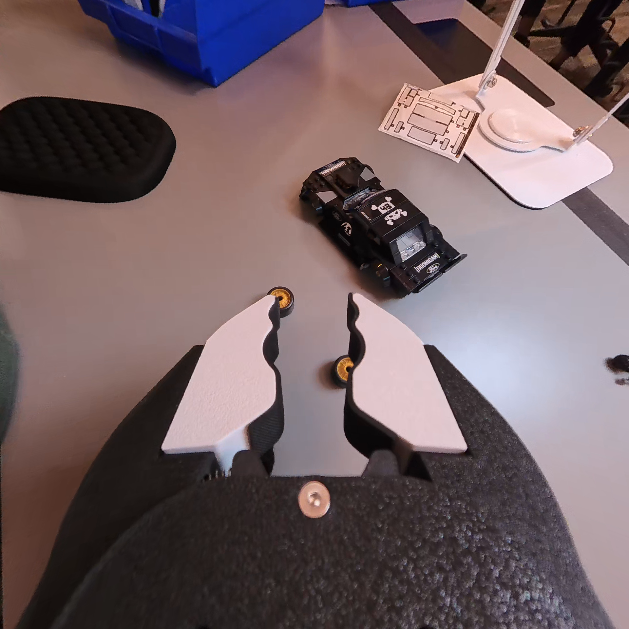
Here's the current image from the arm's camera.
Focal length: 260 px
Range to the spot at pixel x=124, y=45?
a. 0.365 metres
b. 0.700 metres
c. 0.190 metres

a. 0.365 metres

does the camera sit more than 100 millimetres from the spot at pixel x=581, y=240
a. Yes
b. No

a. Yes

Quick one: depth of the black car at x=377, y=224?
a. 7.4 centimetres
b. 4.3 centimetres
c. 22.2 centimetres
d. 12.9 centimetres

c. 22.2 centimetres

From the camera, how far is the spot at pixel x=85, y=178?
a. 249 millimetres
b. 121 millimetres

a. 249 millimetres

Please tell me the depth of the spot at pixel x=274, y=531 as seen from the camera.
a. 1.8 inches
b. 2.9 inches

a. 1.8 inches

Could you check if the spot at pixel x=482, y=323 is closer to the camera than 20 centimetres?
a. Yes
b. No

b. No

